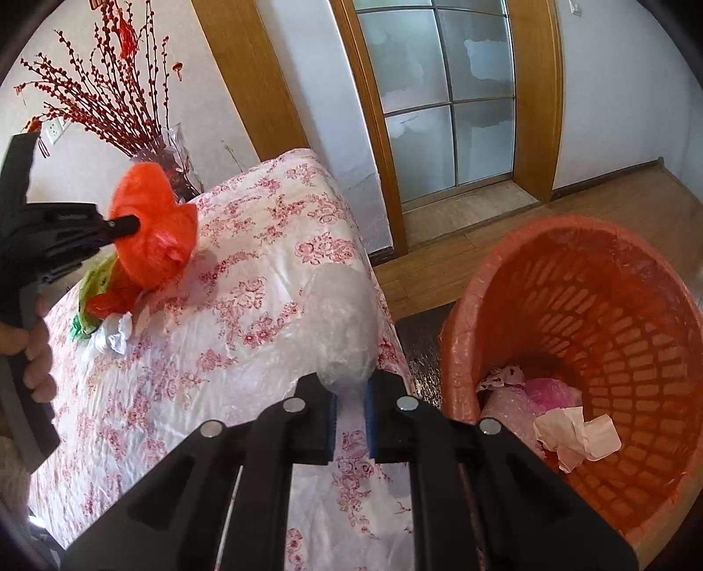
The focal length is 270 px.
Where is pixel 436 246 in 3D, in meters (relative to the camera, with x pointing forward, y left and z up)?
(1.222, -0.408, 0.190)

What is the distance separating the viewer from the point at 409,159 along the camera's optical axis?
47.86 inches

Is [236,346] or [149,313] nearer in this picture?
[236,346]

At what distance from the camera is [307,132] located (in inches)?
29.47

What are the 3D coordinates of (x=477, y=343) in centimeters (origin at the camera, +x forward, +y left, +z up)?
(15.4, -8.0, -3.6)

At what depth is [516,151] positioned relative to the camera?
4.049 feet

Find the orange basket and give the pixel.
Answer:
[615, 308]

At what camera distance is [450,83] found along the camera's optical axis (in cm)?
93.5

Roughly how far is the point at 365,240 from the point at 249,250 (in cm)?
90.7

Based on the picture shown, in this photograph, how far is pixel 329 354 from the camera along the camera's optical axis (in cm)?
9.5

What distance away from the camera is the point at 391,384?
90 millimetres

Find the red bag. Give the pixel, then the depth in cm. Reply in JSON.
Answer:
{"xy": [154, 229], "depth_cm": 19.8}

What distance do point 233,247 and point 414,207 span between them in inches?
51.66

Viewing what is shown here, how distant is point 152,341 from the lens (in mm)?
208

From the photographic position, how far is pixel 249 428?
6.9 cm

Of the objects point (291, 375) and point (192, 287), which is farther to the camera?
point (192, 287)

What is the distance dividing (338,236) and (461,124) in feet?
4.305

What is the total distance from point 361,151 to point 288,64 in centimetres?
39.2

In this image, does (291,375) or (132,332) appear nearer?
(291,375)
